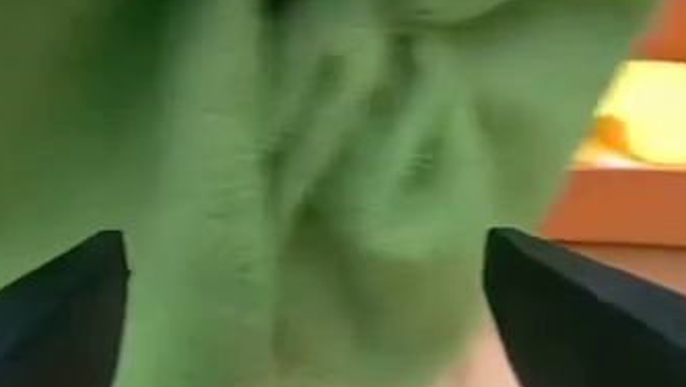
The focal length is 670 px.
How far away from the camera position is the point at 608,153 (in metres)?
0.459

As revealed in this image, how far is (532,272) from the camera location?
96 mm

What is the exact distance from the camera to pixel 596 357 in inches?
3.29

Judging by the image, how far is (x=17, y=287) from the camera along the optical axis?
0.257 feet

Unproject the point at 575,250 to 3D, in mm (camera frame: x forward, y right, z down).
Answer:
(461, 147, 36)

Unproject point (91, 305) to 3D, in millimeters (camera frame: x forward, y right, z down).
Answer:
(85, -33, 15)

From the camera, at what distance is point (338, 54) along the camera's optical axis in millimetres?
119

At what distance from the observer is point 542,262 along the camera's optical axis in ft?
0.310

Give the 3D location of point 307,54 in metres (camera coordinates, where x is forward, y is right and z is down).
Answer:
(0.119, -0.007, -0.025)

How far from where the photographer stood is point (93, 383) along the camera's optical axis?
0.088m

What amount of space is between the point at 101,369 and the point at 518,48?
3.93 inches

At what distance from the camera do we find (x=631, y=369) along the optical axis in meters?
0.078

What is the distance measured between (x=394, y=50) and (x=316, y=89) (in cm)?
1.8

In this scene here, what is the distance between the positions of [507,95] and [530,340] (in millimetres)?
59

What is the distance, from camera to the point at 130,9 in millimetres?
115
